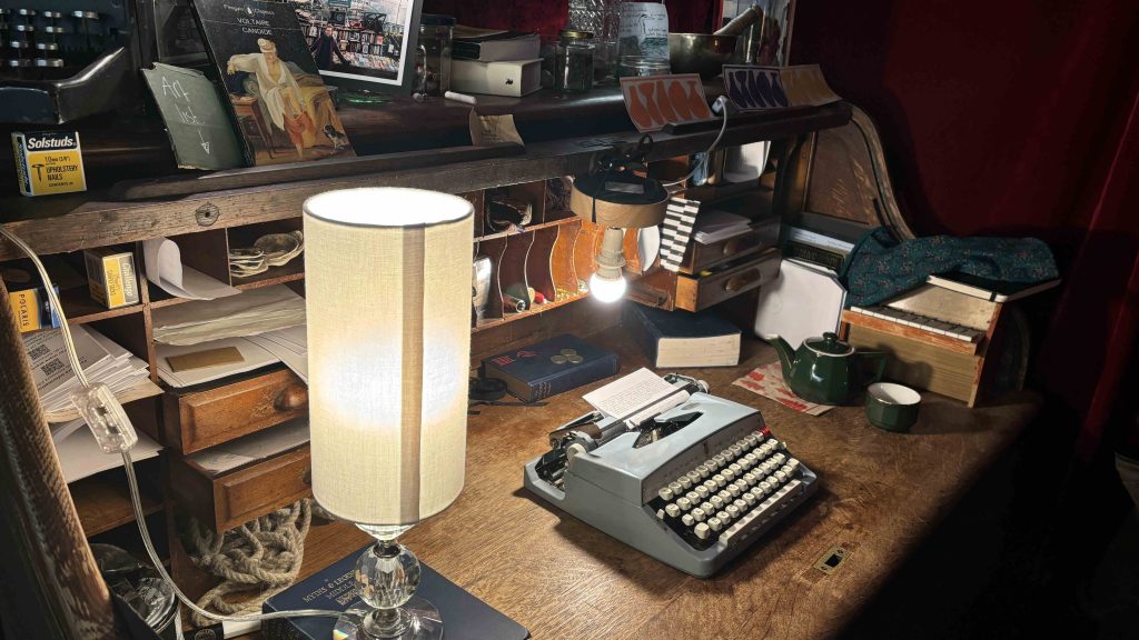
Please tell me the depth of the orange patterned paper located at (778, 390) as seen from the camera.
189.3 cm.
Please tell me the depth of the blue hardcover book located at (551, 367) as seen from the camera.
181.2 cm.
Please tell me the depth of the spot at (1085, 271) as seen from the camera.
195.3 cm.
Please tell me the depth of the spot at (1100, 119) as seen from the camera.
189.6 cm.
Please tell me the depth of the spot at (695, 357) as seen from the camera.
195.8 cm.
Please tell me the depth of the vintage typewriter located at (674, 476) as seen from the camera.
148.9 cm.
